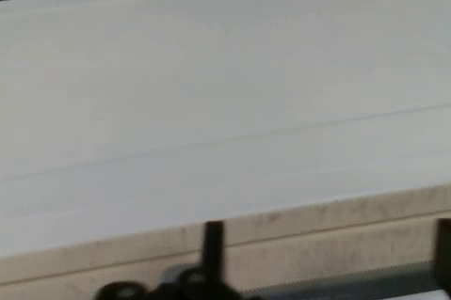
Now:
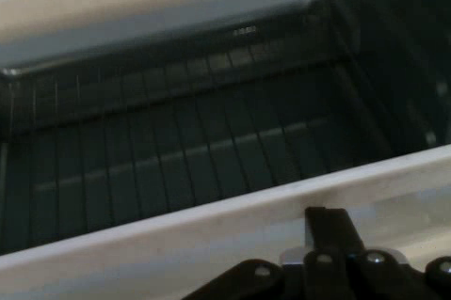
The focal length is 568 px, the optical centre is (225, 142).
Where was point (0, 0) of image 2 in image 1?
[120, 242]
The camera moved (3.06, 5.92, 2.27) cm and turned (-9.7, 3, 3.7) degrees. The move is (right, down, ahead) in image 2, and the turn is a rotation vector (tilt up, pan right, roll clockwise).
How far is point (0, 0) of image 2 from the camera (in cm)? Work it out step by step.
Match in image 1: (120, 242)
Lens distortion: small
Without the rotation = (120, 242) rotated by (9.7, -3, -3.7) degrees = (94, 153)
Parallax in y = 153 - 0 = 153 px
Pixels from centre = 153 - 142 = 11 px
Depth = (focal length × move down - pixels from centre × move ahead) / parallax = (568 × 5.92 - 11 × 2.27) / 153 = (3362.56 - 24.97) / 153 = 3337.59 / 153 = 21.8 cm
